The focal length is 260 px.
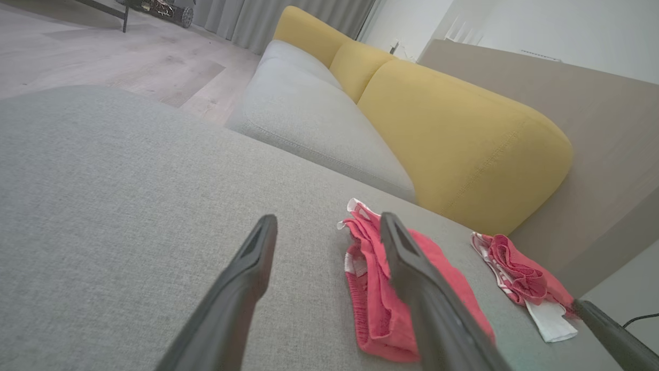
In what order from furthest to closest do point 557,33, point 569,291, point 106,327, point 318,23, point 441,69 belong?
point 318,23, point 441,69, point 557,33, point 569,291, point 106,327

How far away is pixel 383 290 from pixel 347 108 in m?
1.04

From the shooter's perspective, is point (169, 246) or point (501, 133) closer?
point (169, 246)

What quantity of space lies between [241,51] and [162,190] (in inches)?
131.96

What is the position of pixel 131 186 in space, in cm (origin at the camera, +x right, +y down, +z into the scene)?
(-17.9, 0.1, 23.0)

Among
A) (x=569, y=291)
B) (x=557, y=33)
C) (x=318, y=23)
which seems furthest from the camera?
(x=318, y=23)

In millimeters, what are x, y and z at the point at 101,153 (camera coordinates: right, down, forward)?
(-224, -32, 249)

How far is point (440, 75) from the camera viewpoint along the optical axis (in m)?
1.09

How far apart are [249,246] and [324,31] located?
9.533ft

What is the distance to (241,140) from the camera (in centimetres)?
42.5

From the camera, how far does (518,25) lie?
4.837 feet

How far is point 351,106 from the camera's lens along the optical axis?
49.89 inches

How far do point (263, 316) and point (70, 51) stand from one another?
1658mm

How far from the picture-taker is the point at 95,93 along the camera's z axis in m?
0.35

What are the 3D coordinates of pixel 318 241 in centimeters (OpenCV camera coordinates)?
(-1.2, 6.1, 28.2)

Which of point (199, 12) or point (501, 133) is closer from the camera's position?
point (501, 133)

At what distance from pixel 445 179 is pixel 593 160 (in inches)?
16.28

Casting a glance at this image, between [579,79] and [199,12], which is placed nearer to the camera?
[579,79]

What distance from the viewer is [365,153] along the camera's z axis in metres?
0.74

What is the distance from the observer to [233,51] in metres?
2.85

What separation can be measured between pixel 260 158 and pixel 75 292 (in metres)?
0.27

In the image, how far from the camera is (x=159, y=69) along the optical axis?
1471 millimetres

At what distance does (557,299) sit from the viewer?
1.346 feet
